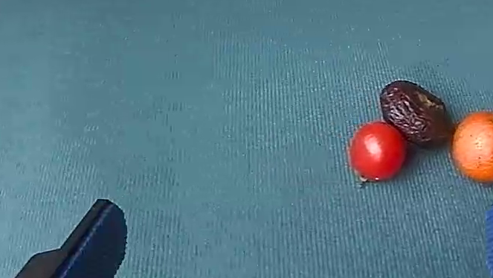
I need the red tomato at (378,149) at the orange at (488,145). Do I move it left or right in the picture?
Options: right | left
right
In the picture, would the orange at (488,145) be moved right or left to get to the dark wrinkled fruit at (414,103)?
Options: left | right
left
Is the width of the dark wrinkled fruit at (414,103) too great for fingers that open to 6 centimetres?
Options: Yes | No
No
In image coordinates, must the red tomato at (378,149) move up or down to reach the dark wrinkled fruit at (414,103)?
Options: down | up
up
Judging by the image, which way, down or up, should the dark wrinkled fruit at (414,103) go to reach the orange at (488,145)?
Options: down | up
down
